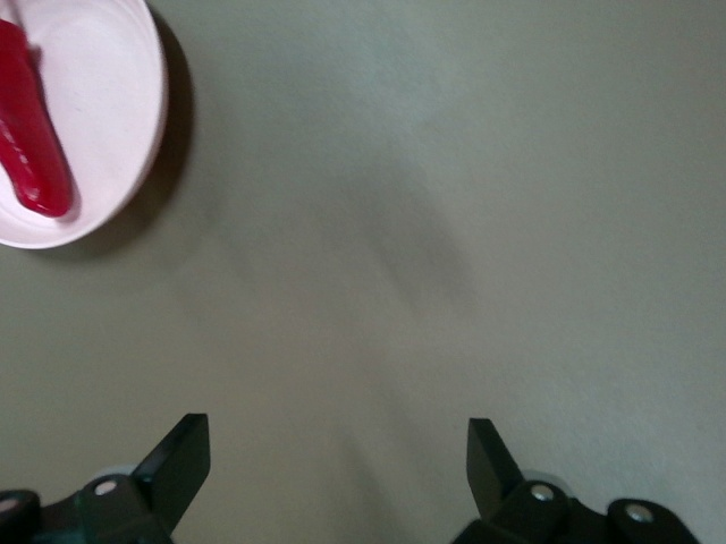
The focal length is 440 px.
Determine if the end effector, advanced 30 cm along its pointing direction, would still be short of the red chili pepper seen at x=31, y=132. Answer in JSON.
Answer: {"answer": false}
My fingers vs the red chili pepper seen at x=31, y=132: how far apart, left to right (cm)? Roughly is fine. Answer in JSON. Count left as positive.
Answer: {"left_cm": 21}
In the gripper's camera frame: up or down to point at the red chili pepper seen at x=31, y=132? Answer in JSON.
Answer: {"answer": "up"}
